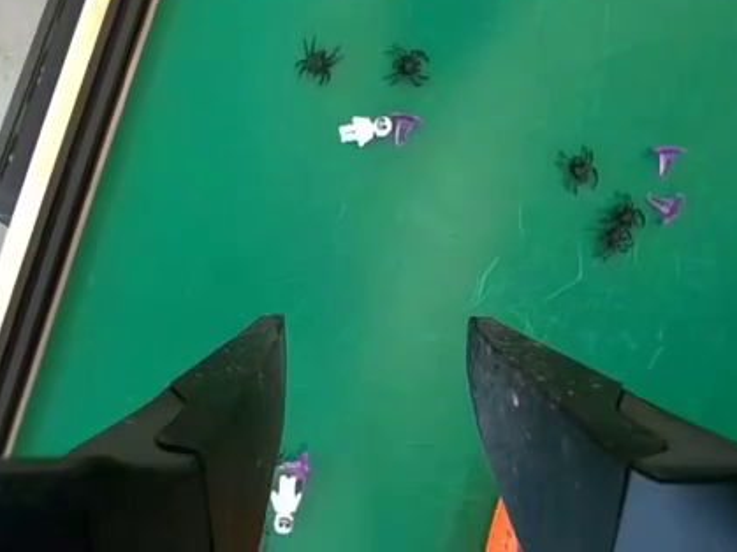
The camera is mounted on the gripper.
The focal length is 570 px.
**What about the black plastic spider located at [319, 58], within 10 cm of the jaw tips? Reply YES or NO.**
NO

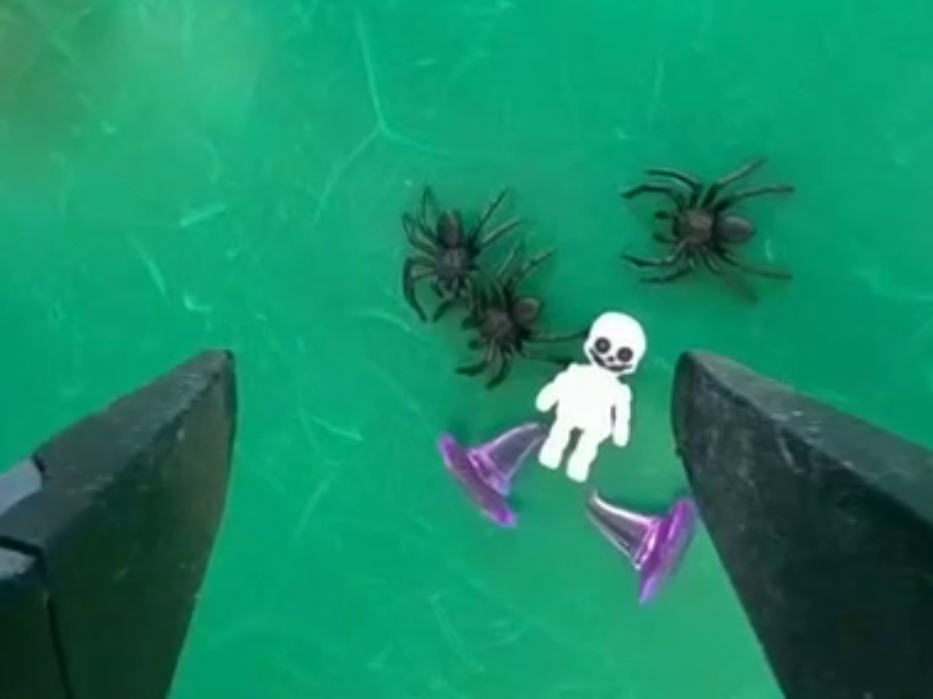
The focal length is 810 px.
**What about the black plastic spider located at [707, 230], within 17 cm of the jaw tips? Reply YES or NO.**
YES

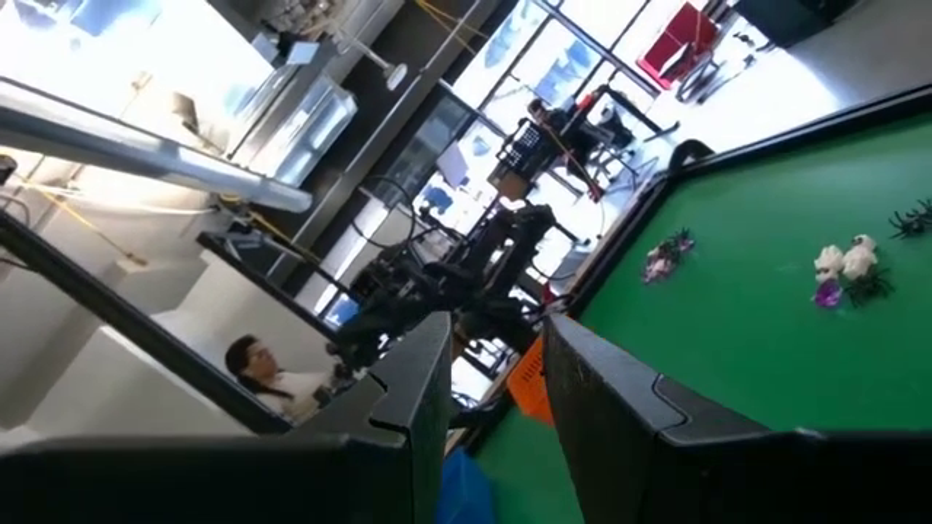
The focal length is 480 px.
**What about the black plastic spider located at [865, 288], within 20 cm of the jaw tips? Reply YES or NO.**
NO

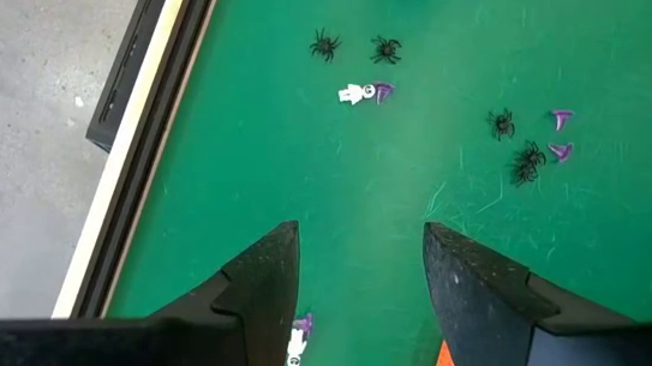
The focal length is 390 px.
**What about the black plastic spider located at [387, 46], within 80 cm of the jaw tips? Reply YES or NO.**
YES

